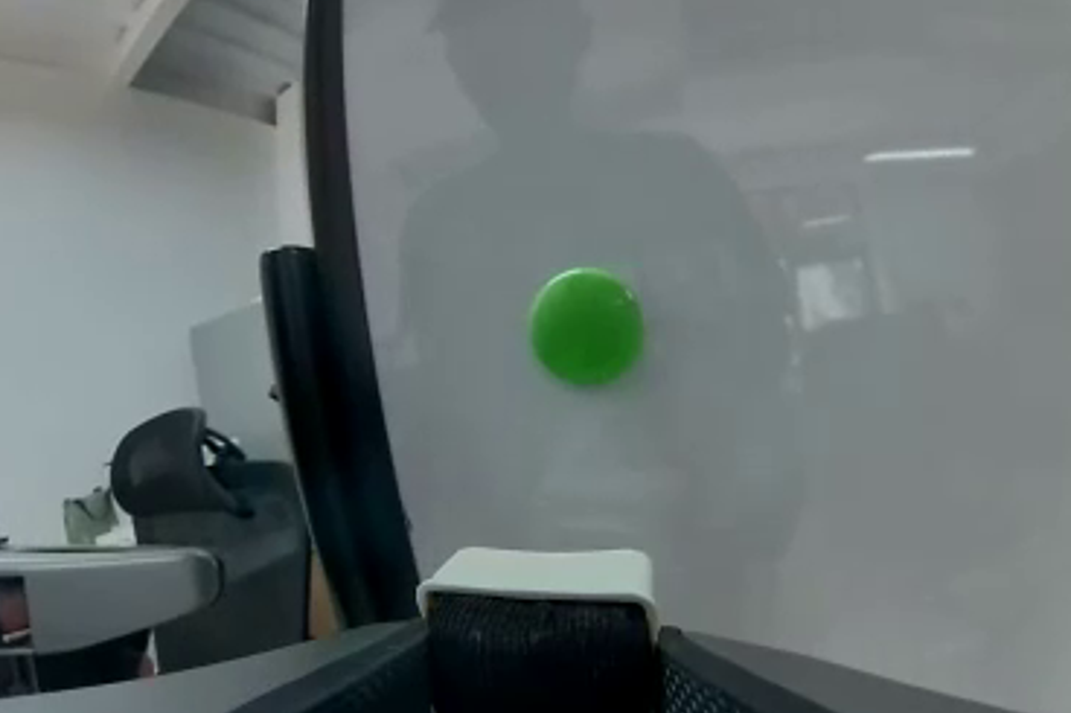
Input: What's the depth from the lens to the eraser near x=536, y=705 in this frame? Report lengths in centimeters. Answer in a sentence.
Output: The eraser near x=536, y=705 appears at a camera distance of 8.1 cm.
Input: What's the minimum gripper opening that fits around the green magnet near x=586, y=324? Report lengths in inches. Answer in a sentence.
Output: The width across the green magnet near x=586, y=324 works out to 1.3 in.
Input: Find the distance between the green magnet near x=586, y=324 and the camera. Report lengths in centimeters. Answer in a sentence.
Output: The camera is separated from the green magnet near x=586, y=324 by 12.5 cm.
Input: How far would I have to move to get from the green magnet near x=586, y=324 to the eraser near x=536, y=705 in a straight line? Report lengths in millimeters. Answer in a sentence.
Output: From the green magnet near x=586, y=324 to the eraser near x=536, y=705 it is 97 mm.
